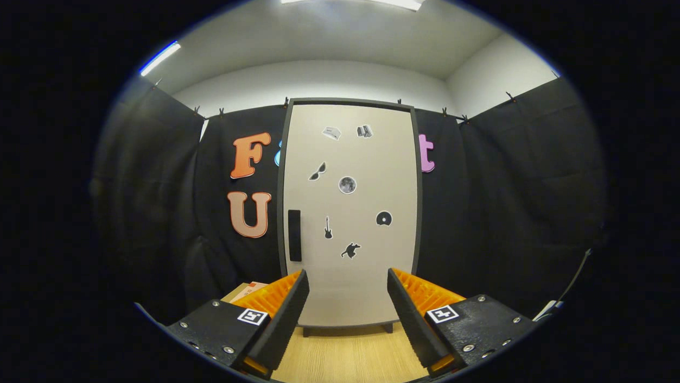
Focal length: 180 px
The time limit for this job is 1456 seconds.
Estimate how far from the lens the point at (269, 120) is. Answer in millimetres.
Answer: 1036 mm
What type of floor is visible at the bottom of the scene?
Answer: The floor has a light, wood-like appearance.
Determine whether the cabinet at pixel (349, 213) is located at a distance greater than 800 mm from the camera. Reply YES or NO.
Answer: NO
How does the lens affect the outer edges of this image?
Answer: The image appears within a rounded fisheye view, with black areas surrounding it.
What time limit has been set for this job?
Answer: The time limit is 1456 seconds.
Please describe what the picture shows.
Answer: The picture shows a two-fingered gripper with orange inner pads facing a tall, pale cabinet decorated with black-and-white stickers, with dark fabric and colourful letters behind it.
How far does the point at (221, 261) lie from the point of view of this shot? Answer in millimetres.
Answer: 859 mm
